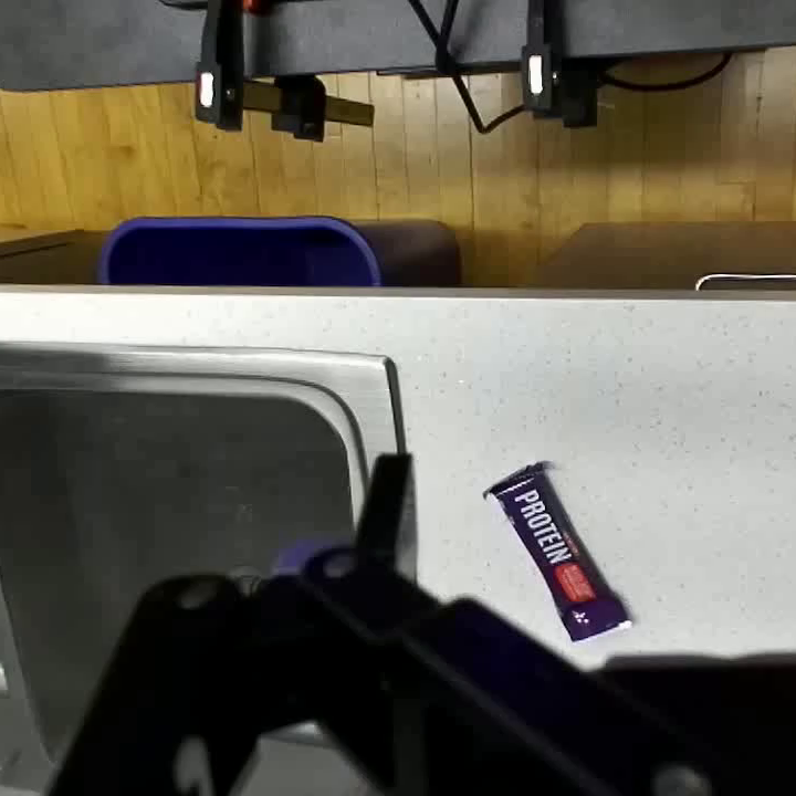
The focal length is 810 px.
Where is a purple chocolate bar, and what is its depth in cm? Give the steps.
Position in the image: (588, 606)
Opposite edges: (512, 473), (599, 633)
Span in pixels = sqrt((599 - 512)**2 + (633 - 473)**2) = 182 px
Physical span ~ 13.5 cm
Distance = focal length * physical span / span in pixels = 810 * 13.5 / 182 = 60.1 cm
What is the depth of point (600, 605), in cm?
58.5
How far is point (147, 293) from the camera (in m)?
0.619
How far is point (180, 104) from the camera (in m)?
1.480
